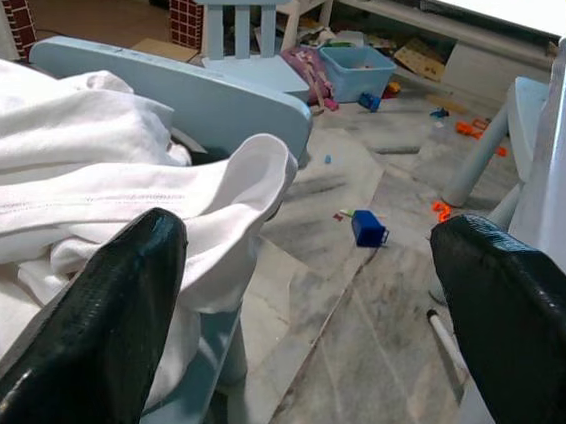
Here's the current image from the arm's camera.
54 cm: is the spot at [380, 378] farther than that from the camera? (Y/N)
Y
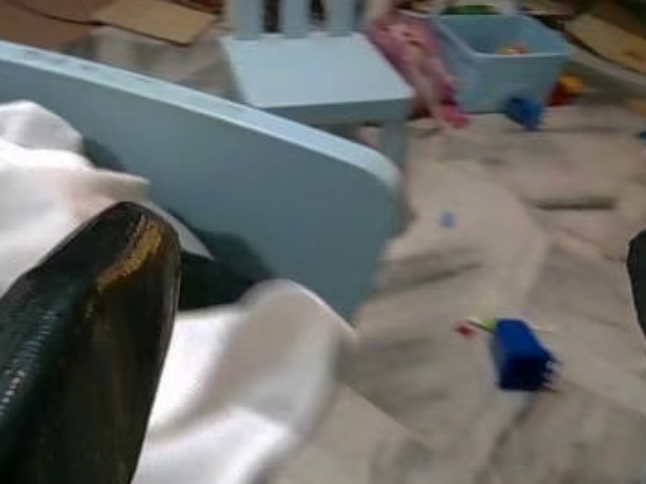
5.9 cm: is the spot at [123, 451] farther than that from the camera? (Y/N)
Y
